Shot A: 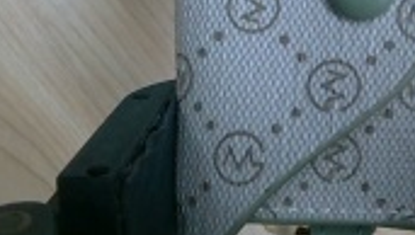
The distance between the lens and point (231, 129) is 85 millimetres.
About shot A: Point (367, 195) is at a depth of 83 millimetres.
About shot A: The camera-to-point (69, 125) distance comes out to 216 millimetres.
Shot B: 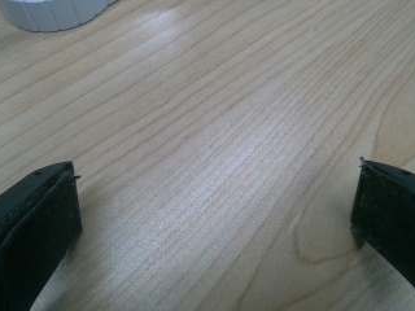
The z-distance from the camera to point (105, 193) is 97 millimetres.
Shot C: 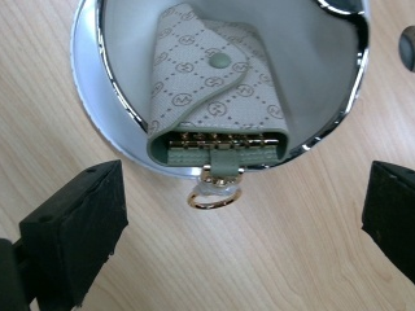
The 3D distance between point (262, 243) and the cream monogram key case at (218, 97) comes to 153 millimetres.
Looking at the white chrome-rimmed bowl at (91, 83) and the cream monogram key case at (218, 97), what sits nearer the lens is the cream monogram key case.
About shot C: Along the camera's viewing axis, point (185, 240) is 216 millimetres out.
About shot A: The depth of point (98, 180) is 69 millimetres.
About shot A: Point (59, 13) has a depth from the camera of 210 millimetres.
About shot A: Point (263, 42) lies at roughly 82 millimetres from the camera.
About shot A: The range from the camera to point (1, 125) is 210 millimetres.
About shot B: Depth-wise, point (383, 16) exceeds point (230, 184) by 49 millimetres.
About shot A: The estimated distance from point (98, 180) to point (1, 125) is 155 millimetres.
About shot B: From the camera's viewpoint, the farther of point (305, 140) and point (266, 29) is point (266, 29).
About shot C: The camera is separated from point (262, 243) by 236 millimetres.
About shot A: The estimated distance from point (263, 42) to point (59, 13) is 146 millimetres.
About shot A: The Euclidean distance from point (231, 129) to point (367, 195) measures 24 millimetres.
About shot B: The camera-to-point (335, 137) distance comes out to 114 millimetres.
